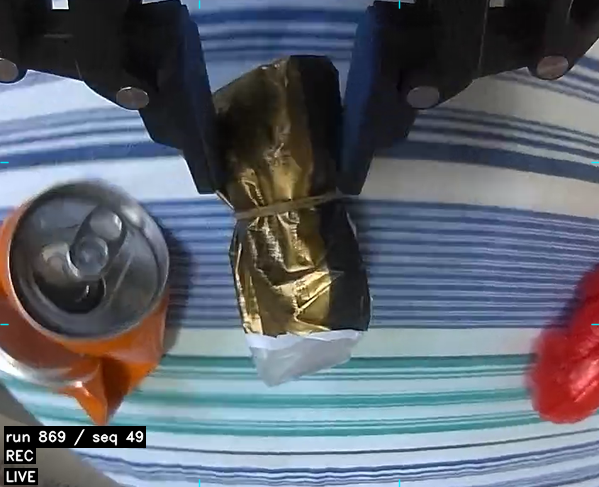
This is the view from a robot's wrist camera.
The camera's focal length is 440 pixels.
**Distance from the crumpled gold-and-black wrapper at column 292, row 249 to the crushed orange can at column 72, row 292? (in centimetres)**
6.0 cm

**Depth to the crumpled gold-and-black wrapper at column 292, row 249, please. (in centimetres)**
10.5 cm

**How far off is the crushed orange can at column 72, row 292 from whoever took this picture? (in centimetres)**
10.7 cm

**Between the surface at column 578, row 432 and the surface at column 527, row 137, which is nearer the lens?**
the surface at column 527, row 137

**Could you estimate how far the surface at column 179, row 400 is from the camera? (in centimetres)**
16.3 cm

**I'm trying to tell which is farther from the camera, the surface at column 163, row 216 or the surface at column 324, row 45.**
the surface at column 163, row 216

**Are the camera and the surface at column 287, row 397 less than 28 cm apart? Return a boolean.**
true

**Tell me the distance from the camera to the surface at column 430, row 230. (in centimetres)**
13.2 cm

